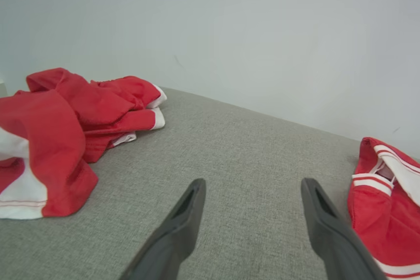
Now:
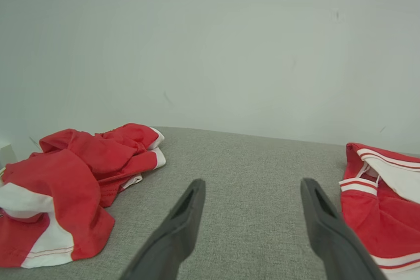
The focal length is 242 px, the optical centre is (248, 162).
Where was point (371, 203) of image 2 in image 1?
[385, 204]
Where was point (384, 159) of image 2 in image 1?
[400, 161]
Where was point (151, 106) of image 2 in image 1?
[157, 64]
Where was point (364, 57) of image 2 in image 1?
[393, 49]
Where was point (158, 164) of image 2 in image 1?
[156, 125]
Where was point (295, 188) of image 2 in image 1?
[300, 177]
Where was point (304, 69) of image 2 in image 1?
[327, 51]
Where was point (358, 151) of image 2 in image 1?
[375, 147]
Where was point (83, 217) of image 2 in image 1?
[61, 170]
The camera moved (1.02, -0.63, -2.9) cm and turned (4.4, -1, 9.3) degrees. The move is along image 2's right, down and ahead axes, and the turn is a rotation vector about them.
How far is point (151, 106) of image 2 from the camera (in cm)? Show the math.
Same point in image 1: (157, 64)
Lens distortion: small
Corrected for the turn = (157, 64) rotated by (-4.4, 1, -9.3) degrees = (151, 100)
Shift in y = 100 - 106 = -6 px, too small to triangulate
Estimated depth ≈ 62.3 cm
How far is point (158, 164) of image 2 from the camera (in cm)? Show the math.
Same point in image 1: (156, 125)
Lens distortion: small
Corrected for the turn = (156, 125) rotated by (-4.4, 1, -9.3) degrees = (158, 159)
Shift in y = 159 - 164 = -5 px, too small to triangulate
Estimated depth ≈ 31.5 cm
